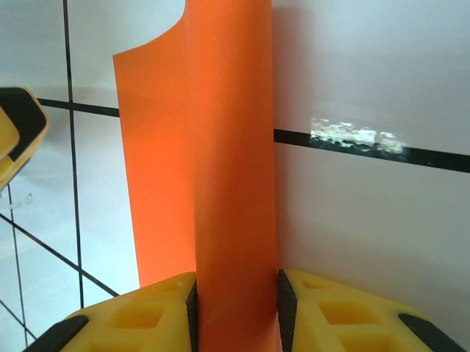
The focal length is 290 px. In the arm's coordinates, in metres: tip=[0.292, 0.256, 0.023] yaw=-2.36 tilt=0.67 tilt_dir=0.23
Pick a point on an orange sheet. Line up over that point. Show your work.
Orange sheet: at (194, 88)
Going straight down, the gripper lands at: (241, 286)
Error right in the picture ≈ -0.004 m
Error up in the picture ≈ 0.061 m
Picture right, in the arm's axes = (cos(yaw), sin(yaw)) = (cos(-2.36), sin(-2.36)) = (-0.710, -0.704)
Picture up, in the arm's axes = (-sin(yaw), cos(yaw)) = (0.704, -0.710)
Move = error right × picture right + error up × picture up = -0.004 × (-0.710, -0.704) + 0.061 × (0.704, -0.710) = (0.046, -0.040) m
Goal = tip + move = (0.292, 0.256) + (0.046, -0.040) = (0.338, 0.216) m
Length of the move = √(0.046² + (-0.040)²) = 0.061 m
Lined up before moving (within 0.02 m)? 0.061 ≥ 0.02, so no
